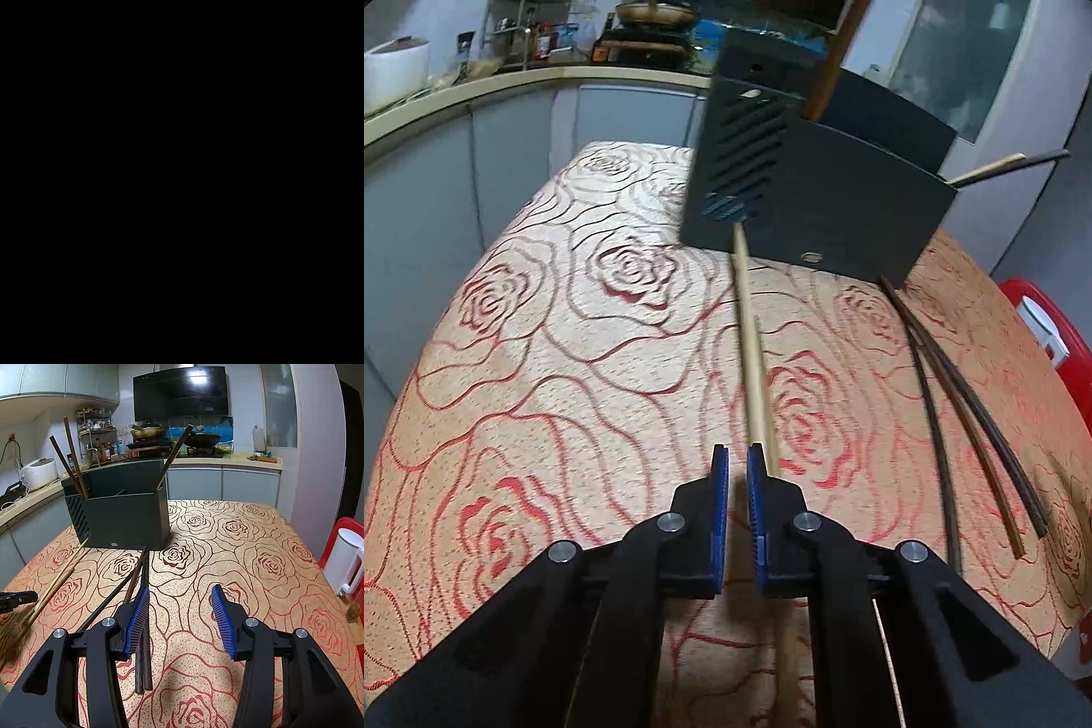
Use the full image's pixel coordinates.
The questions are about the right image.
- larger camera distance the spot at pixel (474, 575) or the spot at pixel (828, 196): the spot at pixel (828, 196)
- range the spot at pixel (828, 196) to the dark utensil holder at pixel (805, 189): 1.9 cm
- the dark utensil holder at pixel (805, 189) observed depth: 21.5 cm
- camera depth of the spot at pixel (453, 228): 51.2 cm
